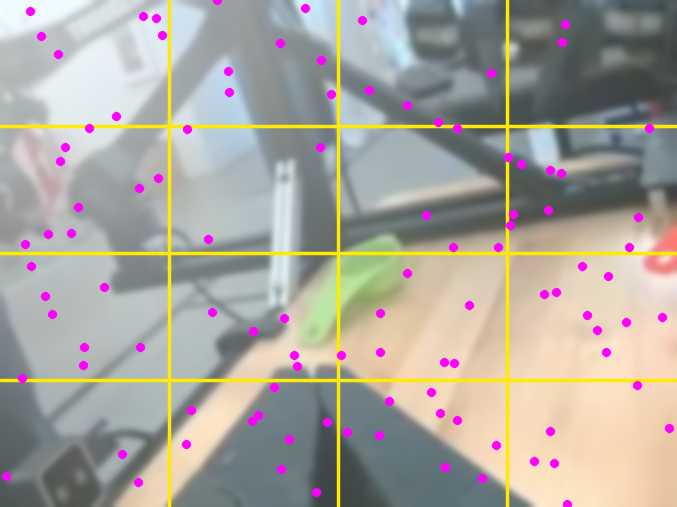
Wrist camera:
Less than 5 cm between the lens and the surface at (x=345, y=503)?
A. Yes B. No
B

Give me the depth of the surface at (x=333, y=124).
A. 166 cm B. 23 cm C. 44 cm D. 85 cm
D

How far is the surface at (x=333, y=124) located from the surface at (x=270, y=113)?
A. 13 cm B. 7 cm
B

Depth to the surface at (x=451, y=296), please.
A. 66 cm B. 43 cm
A

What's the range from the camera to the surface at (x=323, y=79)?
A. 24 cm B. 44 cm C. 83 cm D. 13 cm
C

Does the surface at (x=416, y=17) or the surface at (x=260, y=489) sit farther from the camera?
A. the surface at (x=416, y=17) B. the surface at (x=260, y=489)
A

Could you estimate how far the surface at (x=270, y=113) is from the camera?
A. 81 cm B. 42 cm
A

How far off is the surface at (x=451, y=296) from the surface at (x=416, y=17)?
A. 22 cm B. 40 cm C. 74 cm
A

